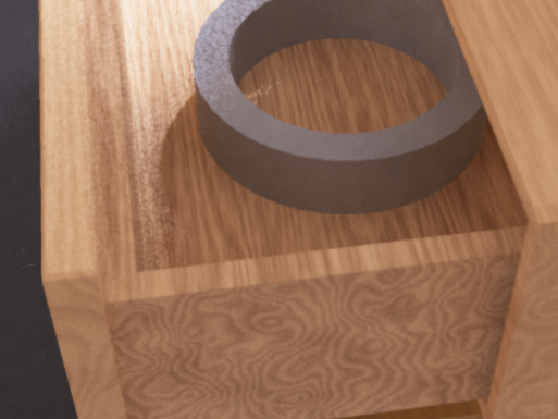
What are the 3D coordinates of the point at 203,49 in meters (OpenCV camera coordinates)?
(-0.025, -0.053, 0.380)

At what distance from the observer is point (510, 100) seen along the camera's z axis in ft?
0.91

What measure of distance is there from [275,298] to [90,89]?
8.3 centimetres

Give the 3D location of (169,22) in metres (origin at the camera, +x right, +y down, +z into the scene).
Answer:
(-0.041, -0.070, 0.429)

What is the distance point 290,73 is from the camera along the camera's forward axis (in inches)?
16.07

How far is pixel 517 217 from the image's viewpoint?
1.182ft

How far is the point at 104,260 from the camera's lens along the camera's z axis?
272 millimetres

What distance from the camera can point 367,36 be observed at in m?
0.42

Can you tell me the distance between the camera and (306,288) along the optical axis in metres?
0.27

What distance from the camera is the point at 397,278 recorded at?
272 millimetres

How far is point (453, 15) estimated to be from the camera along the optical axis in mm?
303

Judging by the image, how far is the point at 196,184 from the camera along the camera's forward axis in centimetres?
37.1

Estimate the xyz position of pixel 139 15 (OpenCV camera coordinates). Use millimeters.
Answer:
(-52, -73, 432)
